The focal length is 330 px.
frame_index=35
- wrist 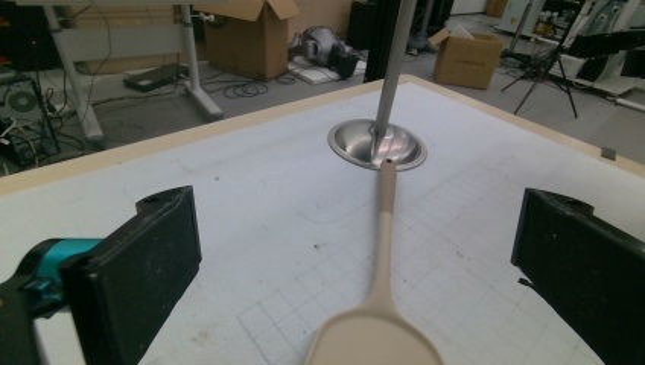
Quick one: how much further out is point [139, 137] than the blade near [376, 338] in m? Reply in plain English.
The distance from the camera to point [139, 137] exceeds that to the blade near [376, 338] by 1.358 m.

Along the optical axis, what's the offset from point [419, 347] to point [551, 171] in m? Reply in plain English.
The distance from the camera to point [551, 171] exceeds that to point [419, 347] by 0.236 m.

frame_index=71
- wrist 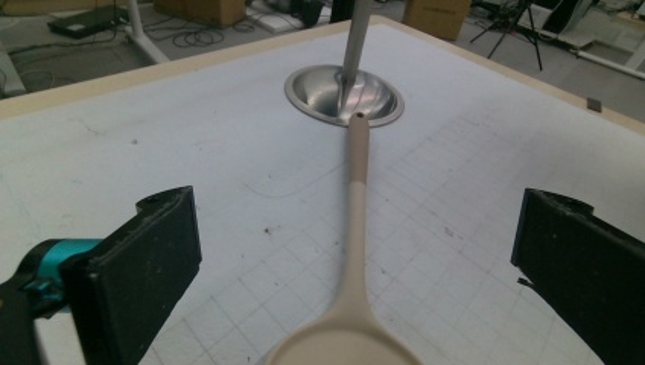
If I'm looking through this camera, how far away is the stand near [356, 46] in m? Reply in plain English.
The depth of the stand near [356, 46] is 0.366 m.

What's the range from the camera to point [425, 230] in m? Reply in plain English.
The distance from the camera to point [425, 230] comes out to 0.268 m.

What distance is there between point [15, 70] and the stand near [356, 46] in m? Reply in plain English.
The real-world distance between point [15, 70] and the stand near [356, 46] is approximately 1.800 m.

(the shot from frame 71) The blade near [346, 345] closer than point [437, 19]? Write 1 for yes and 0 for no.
1

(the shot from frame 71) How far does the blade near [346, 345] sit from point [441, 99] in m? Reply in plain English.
A straight line from point [441, 99] to the blade near [346, 345] would be 0.353 m long.

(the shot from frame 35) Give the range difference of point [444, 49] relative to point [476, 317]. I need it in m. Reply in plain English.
Measured from the camera, point [444, 49] sits behind point [476, 317] by 2.297 m.

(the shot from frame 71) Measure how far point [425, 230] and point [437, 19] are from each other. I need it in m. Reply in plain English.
The segment joining point [425, 230] and point [437, 19] has a length of 2.709 m.

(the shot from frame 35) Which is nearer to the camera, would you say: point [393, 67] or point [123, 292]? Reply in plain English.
Comparing point [393, 67] with point [123, 292], the nearer to the camera is point [123, 292].

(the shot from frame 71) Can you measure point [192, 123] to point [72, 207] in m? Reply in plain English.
The vector from point [192, 123] to point [72, 207] has a length of 0.129 m.

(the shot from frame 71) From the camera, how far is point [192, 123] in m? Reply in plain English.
The depth of point [192, 123] is 0.327 m.

